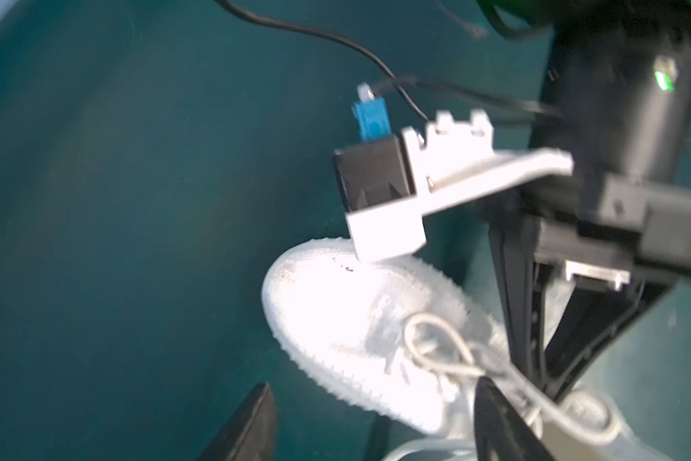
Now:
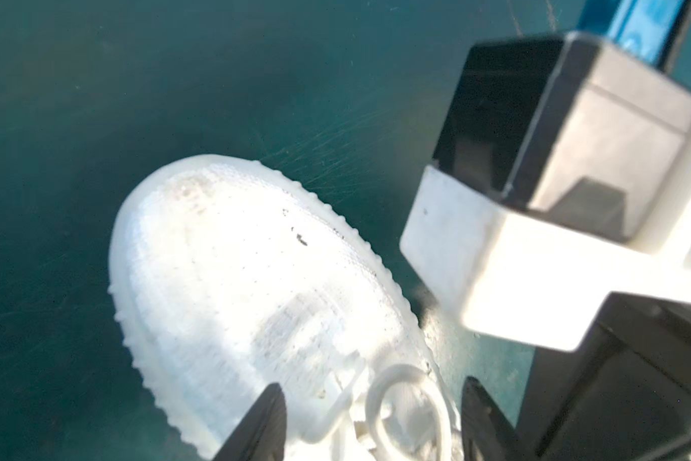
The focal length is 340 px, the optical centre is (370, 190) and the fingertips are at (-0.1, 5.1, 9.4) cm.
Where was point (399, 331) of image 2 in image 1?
[433, 294]
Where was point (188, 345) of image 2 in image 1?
[319, 350]
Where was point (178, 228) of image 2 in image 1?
[287, 293]
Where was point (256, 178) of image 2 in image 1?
[313, 249]
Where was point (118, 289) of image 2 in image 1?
[276, 335]
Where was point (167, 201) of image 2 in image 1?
[276, 284]
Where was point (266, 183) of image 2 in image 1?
[319, 249]
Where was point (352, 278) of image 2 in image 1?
[387, 276]
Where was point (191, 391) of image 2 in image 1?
[331, 372]
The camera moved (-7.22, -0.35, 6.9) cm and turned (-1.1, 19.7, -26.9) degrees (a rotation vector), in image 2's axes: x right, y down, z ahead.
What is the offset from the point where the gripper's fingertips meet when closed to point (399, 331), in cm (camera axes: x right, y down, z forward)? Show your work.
In image 1: (433, 294)
Lens distortion: small
Corrected for the turn = (433, 294) rotated by (1.1, -19.7, 26.9) degrees = (266, 279)
Disparity in x = 266 - 399 = -133 px
Pixels from centre = 266 - 370 = -104 px
Depth = (focal length * move right - pixels from centre * move ahead) / disparity = (340 * (-7.22) - (-104) * 6.9) / (-133) = (-2454.8 - (-717.6)) / (-133) = -1737.2 / (-133) = 13.1 cm
Right of the camera ~ 1.1 cm
Down from the camera ~ 5.0 cm
Offset = (right, down, depth) - fingertips = (1.1, 5.0, 13.1) - (-0.1, 5.1, 9.4) = (1.2, -0.1, 3.7) cm
If I closed now, would that point be between the fingertips? no
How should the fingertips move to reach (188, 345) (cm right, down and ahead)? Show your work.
In image 1: (319, 350)
Lens distortion: small, but non-square pixels can throw off triangulation
Depth by eye ~ 10.4 cm
Right of the camera ~ -5.6 cm
Down from the camera ~ 4.4 cm
Offset = (right, down, depth) - fingertips = (-5.6, 4.4, 10.4) - (-0.1, 5.1, 9.4) = (-5.5, -0.7, 1.0) cm
If I closed now, would that point be between the fingertips? no
